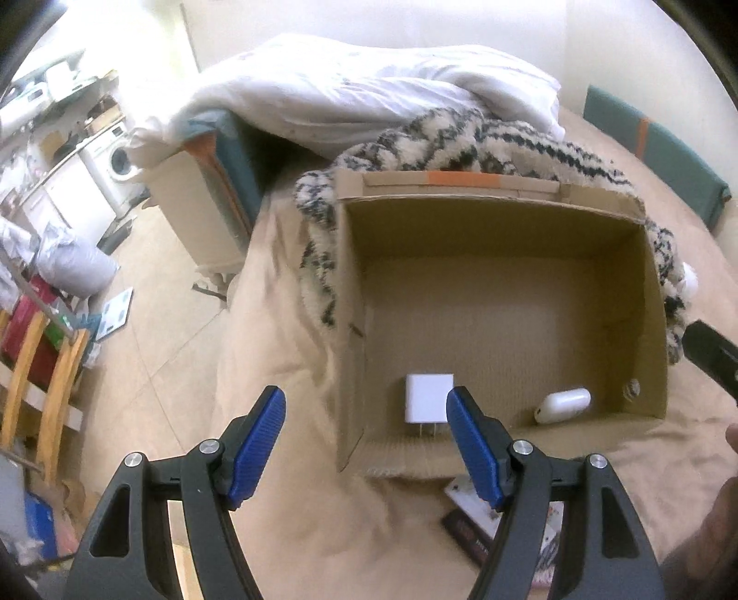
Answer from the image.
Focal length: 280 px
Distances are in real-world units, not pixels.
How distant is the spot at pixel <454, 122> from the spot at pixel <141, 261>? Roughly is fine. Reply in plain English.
From the spot at pixel <141, 261> to the spot at pixel <454, 122> it is 1.67m.
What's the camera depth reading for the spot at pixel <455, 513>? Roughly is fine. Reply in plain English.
The range from the camera to the spot at pixel <455, 513> is 0.19m.
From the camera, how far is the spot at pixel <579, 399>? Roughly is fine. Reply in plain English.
The estimated depth of the spot at pixel <579, 399> from the camera is 0.20m.
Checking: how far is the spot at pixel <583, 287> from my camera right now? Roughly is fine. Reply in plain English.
Seen from the camera, the spot at pixel <583, 287> lies at a depth of 0.25m.
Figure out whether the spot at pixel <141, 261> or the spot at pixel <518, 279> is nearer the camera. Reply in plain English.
Comparing the spot at pixel <518, 279> and the spot at pixel <141, 261>, the smaller distance from the camera belongs to the spot at pixel <518, 279>.
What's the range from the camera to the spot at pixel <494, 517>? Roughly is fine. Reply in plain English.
The image puts the spot at pixel <494, 517> at a depth of 0.18m.
